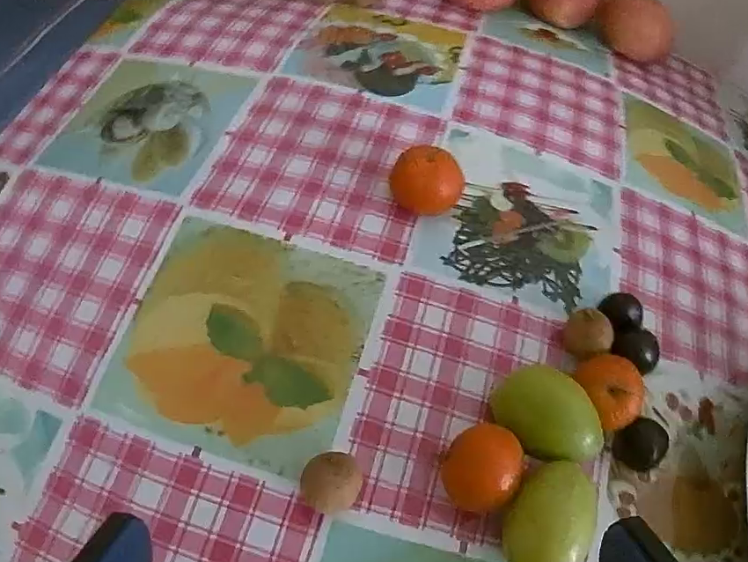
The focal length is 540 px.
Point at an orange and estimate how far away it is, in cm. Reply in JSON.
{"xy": [481, 471], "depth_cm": 20.3}
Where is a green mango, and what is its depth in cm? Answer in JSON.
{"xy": [539, 404], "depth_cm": 21.7}
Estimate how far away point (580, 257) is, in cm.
29.0
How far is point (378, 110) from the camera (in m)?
0.319
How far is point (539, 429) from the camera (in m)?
0.216
